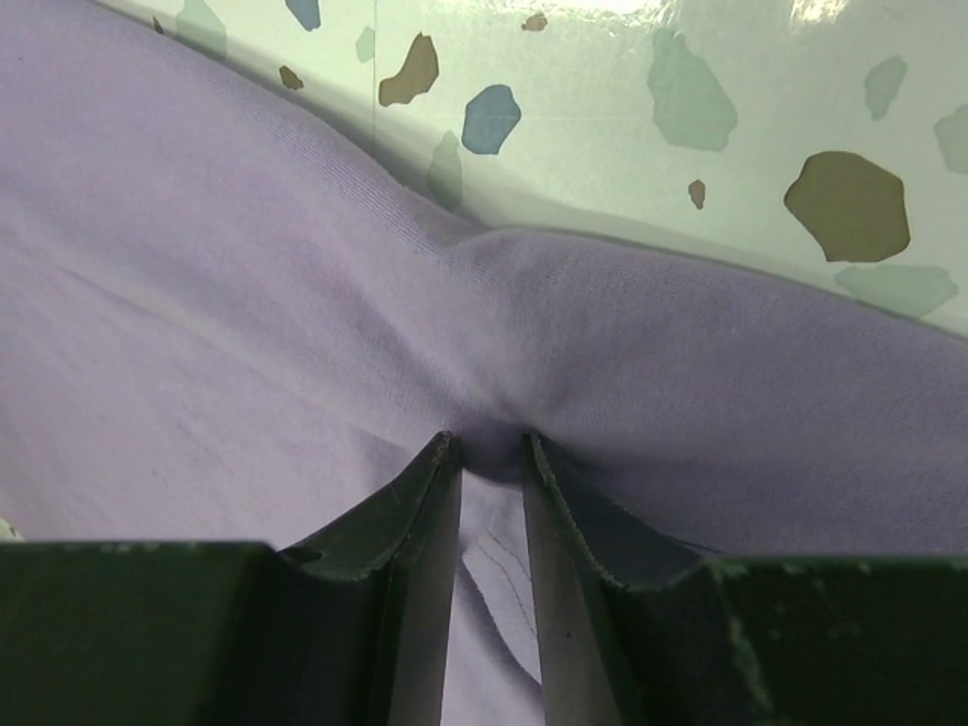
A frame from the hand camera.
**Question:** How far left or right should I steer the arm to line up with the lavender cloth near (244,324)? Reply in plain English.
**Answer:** Around 8.2 centimeters to the left.

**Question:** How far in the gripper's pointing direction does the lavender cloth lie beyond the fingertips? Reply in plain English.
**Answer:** About 5.5 centimeters, forward only.

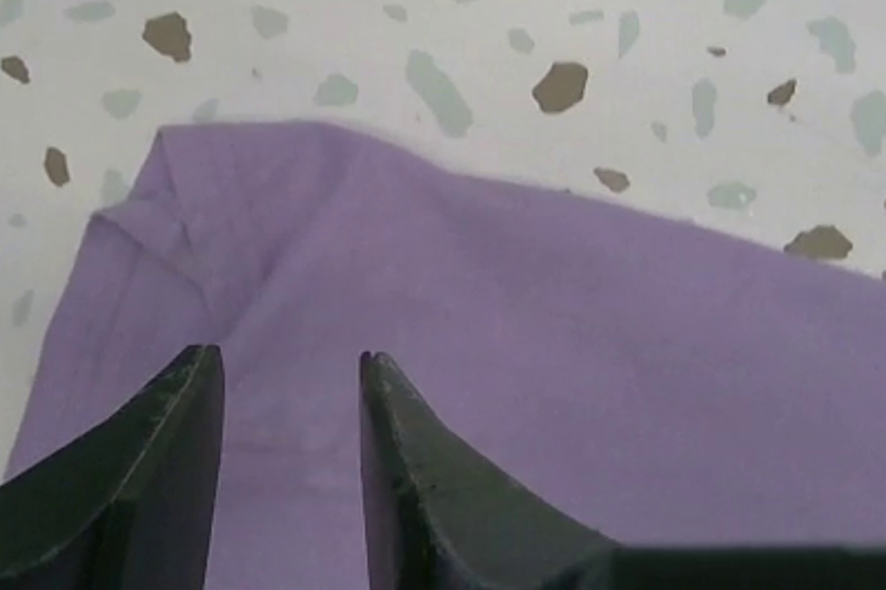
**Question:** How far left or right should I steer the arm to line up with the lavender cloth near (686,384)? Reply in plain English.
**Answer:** Around 11.5 centimeters to the right.

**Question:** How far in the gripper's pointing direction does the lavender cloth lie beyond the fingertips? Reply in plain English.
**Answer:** About 5.8 centimeters, forward only.

